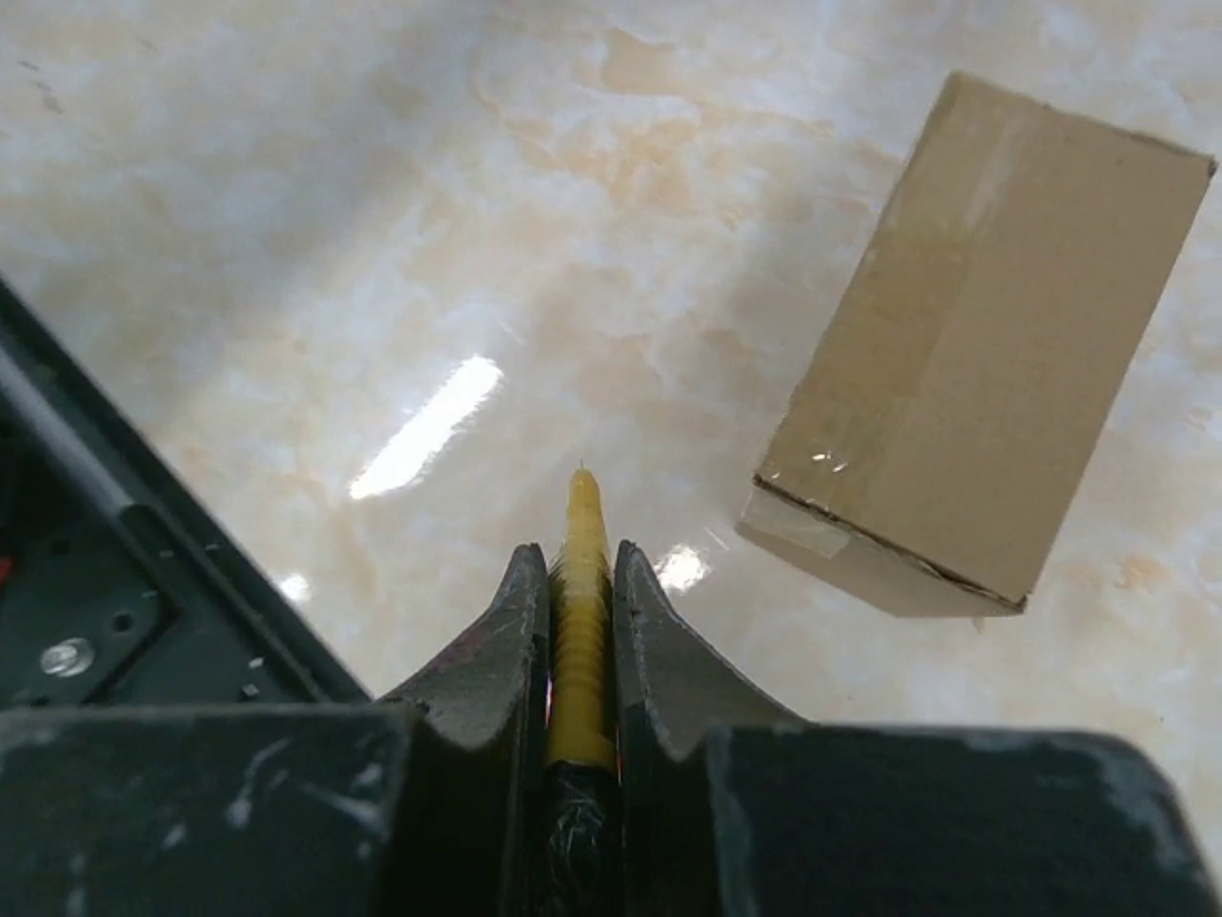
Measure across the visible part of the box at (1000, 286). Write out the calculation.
Actual size: about 15.0 cm
Edge pixels: (866, 597), (1075, 115)
Apparent size = sqrt((1075 - 866)^2 + (597 - 115)^2) = 525 px
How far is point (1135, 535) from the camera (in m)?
0.24
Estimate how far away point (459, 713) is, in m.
0.07
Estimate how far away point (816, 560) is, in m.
0.25
